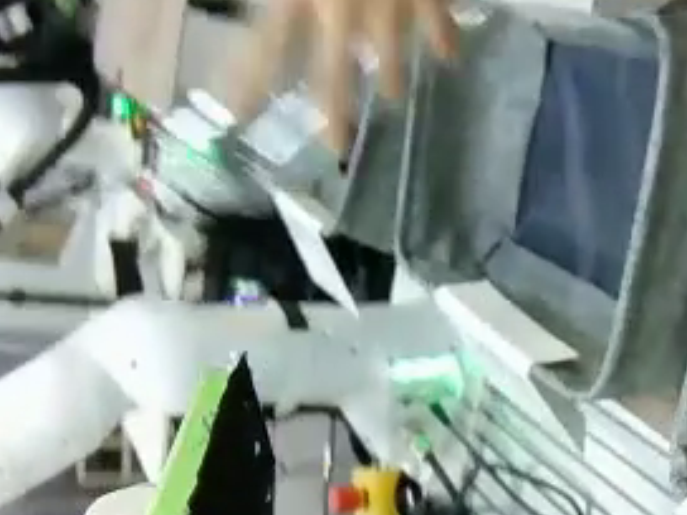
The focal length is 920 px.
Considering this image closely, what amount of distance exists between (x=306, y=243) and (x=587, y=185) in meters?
0.315

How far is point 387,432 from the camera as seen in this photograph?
1.072m

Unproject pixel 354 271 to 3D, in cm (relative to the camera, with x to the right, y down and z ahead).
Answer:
(1.0, 1.3, 88.0)

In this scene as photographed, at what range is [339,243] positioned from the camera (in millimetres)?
826

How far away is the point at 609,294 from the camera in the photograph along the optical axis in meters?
0.614

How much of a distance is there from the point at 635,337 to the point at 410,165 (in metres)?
0.274

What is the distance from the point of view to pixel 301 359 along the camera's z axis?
3.255 feet

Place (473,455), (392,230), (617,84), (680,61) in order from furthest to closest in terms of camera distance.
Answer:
(473,455) > (392,230) > (617,84) > (680,61)

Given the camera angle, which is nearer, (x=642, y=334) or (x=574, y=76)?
(x=642, y=334)

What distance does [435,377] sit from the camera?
3.359 ft

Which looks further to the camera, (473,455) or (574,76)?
(473,455)

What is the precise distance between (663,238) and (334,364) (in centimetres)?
59.4

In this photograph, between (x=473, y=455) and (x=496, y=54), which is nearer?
(x=496, y=54)

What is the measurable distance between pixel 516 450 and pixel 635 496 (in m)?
0.177

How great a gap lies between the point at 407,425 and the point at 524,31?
531mm

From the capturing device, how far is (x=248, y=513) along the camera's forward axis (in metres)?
0.139

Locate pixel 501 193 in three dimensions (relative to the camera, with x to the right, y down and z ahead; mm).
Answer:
(124, -50, 717)

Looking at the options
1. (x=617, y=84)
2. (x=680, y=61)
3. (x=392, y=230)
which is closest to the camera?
(x=680, y=61)

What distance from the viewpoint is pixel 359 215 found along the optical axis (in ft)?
2.508

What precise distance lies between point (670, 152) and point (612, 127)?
0.542 ft

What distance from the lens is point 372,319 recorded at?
3.432 ft

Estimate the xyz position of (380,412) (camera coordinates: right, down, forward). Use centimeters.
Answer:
(3.9, 17.8, 105.2)

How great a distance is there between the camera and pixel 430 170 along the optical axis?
712 mm
